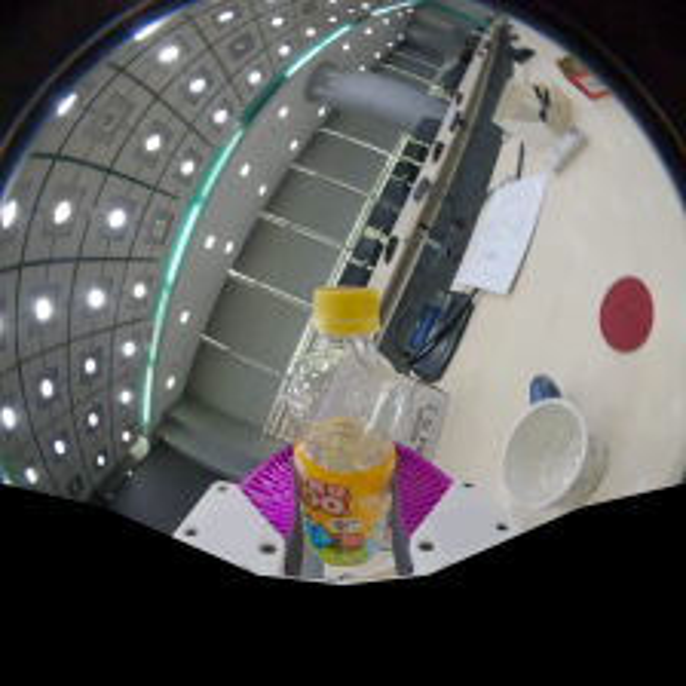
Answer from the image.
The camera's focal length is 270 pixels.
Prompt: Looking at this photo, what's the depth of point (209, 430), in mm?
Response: I'd estimate 4206 millimeters.

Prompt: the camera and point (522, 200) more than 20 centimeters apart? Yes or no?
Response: yes

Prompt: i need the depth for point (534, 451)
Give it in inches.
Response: Approximately 8.2 inches.

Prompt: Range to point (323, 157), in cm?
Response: The camera is 495.3 centimeters from point (323, 157).

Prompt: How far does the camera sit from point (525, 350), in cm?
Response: Close to 33.4 centimeters.

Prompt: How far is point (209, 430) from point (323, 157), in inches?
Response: It's about 239.7 inches.

